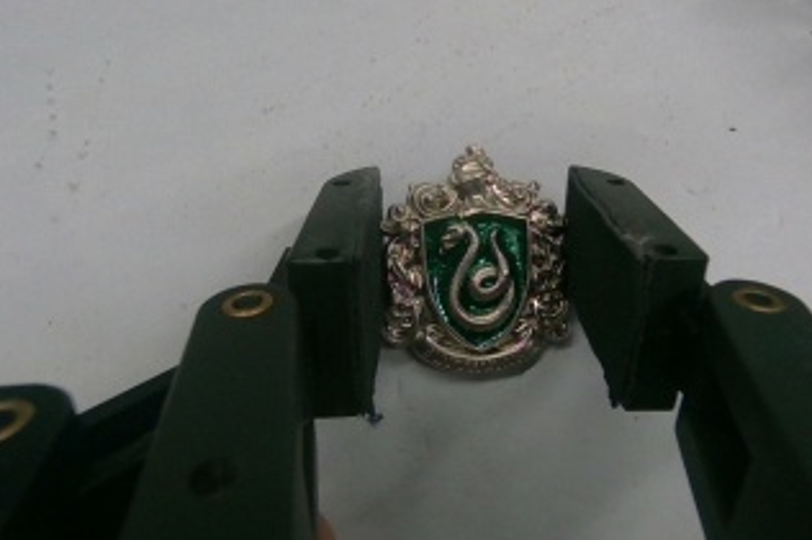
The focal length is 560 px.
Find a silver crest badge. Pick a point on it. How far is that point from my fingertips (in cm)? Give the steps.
Where the fingertips would meet: pixel (469, 228), depth ≈ 10.8 cm
Silver crest badge: pixel (474, 232), depth ≈ 9.1 cm
Forward = object depth - fingertip depth = 9.1 - 10.8 = -1.7 cm
Right of the fingertips ≈ 0.0 cm
Down from the fingertips ≈ 0.1 cm
Distance = √(forward² + right² + down²) = √((-1.7)² + 0.0² + 0.1²) = 1.7 cm
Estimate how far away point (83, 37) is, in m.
0.130
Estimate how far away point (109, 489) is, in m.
0.056
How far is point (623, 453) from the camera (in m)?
0.095
